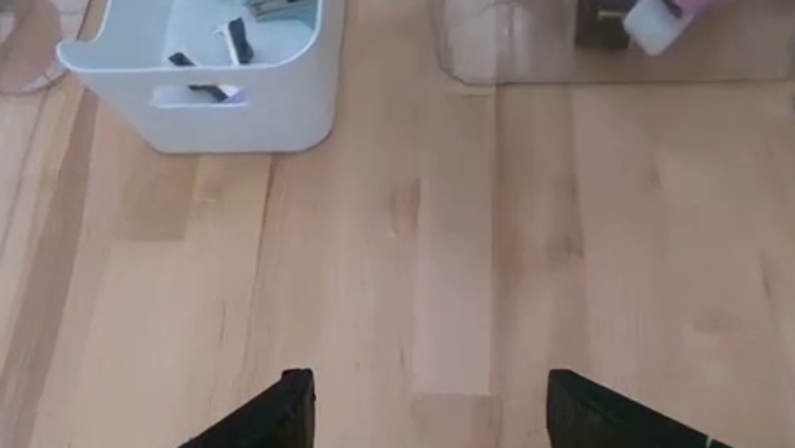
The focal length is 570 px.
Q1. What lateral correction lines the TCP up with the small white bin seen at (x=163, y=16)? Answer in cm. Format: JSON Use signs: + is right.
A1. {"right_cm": -16.0}

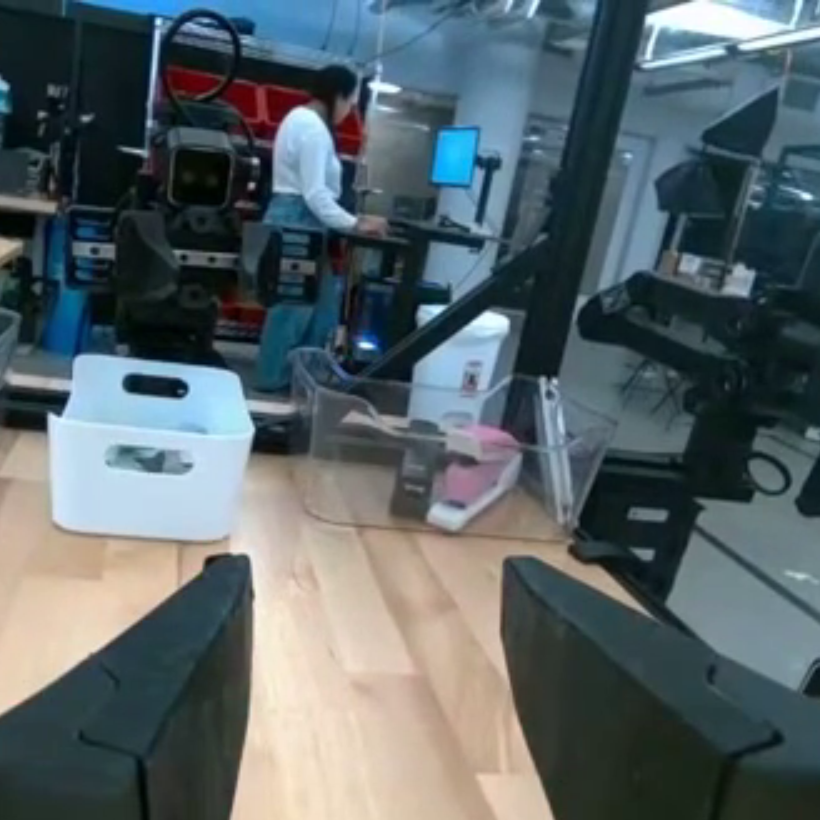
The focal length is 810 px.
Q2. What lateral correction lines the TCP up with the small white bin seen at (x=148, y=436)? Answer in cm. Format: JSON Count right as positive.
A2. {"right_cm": -11.6}

